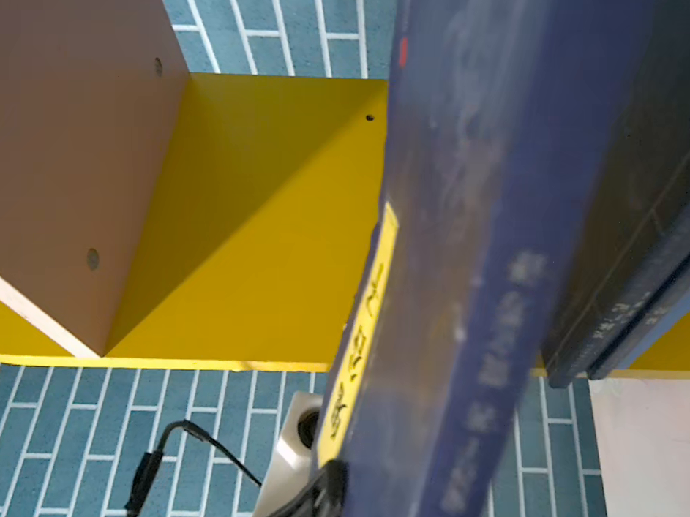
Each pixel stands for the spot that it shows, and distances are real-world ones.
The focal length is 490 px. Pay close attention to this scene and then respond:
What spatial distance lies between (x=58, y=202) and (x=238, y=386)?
506mm

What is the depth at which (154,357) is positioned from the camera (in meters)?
0.264

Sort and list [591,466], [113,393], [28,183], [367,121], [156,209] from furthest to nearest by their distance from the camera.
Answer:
1. [113,393]
2. [591,466]
3. [367,121]
4. [156,209]
5. [28,183]

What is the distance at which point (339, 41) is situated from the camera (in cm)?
54.5

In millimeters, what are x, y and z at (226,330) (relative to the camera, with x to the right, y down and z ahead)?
(-60, 37, 268)

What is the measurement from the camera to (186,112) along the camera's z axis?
1.165ft

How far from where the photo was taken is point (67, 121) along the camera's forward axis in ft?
0.803

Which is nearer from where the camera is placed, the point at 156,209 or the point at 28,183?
the point at 28,183

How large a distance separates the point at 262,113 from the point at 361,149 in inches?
2.87

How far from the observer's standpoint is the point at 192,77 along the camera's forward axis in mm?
373

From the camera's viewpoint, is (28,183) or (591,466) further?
(591,466)

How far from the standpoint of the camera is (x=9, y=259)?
0.207m

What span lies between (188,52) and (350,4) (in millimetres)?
187

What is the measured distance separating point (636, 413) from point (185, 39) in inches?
23.51

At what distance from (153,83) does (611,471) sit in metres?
0.567

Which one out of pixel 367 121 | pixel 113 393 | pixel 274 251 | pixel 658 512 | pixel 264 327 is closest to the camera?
pixel 264 327

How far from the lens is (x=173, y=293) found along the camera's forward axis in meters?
0.282

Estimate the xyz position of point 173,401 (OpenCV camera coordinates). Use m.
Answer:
(-0.232, 0.188, 0.705)

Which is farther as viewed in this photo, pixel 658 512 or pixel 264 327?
pixel 658 512

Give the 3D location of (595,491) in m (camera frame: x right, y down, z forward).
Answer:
(0.327, 0.285, 0.589)

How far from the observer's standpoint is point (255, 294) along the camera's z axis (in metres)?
0.278

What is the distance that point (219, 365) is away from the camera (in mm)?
264

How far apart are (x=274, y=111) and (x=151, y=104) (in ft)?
0.246
